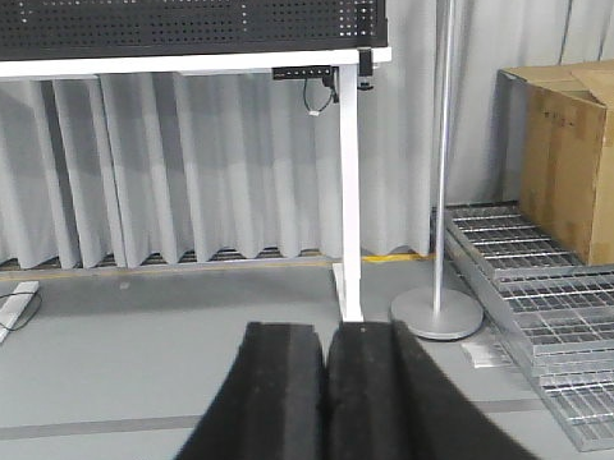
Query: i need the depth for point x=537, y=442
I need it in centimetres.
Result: 143.7 cm or so.
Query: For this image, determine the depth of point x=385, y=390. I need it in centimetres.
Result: It's 10.0 cm away.
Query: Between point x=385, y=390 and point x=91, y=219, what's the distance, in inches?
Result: It's about 87.3 in.
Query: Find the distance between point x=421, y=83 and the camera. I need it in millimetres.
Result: 2054 mm from the camera.
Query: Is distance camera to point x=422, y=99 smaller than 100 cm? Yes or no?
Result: No
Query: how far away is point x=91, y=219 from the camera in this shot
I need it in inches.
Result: The camera is 86.2 in from point x=91, y=219.
